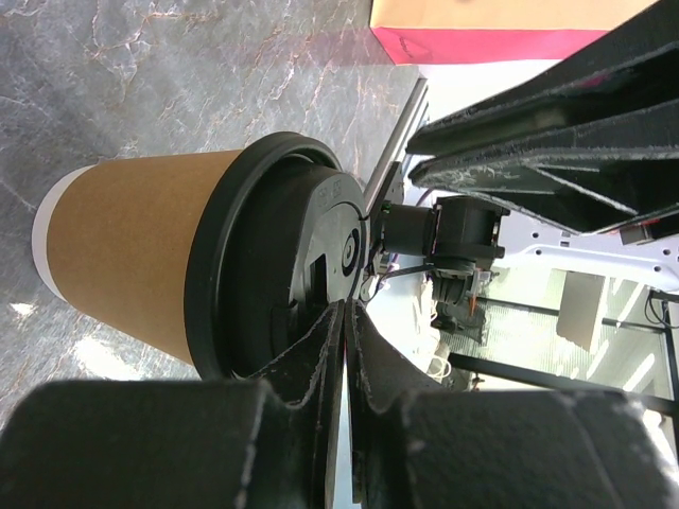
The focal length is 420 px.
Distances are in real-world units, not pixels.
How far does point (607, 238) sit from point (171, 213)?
434mm

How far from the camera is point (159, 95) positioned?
7.52 inches

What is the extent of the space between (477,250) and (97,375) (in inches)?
14.61

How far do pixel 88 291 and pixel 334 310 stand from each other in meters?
0.081

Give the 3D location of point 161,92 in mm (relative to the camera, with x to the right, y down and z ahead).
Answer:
(-86, -76, 192)

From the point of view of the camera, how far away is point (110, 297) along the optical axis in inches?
5.05

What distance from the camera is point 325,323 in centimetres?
11.7

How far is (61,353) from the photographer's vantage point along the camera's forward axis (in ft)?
0.540

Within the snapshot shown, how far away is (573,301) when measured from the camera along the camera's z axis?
111.0 cm

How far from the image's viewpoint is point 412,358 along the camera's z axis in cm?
94.3

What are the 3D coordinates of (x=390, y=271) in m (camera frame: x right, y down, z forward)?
(0.061, 0.022, 0.561)

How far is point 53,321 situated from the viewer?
16.0 cm

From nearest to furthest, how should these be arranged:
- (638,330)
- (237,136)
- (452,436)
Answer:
(452,436)
(237,136)
(638,330)

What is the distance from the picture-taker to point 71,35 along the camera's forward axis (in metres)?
0.151

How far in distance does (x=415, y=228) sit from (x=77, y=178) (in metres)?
0.383

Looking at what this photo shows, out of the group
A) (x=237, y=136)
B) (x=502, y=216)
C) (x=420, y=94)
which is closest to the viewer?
(x=237, y=136)

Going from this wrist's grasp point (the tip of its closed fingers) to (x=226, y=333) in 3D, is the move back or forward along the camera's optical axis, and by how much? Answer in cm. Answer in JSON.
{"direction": "back", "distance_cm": 4.0}

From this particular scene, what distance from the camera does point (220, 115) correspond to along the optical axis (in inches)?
9.14

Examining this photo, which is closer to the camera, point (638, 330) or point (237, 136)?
point (237, 136)

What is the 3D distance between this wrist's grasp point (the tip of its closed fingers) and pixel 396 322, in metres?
0.597

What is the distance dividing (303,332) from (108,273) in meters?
0.063

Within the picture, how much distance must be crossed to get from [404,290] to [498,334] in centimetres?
396.8

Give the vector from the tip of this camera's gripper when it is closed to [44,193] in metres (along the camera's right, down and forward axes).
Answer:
(-0.108, -0.041, 0.001)

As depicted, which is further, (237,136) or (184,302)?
(237,136)

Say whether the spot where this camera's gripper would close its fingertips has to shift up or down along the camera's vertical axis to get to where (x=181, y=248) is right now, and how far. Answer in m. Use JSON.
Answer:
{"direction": "up", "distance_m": 0.020}

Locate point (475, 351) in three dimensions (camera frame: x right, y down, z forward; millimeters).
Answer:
(1376, 1011, 4387)

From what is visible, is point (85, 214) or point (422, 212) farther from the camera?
point (422, 212)
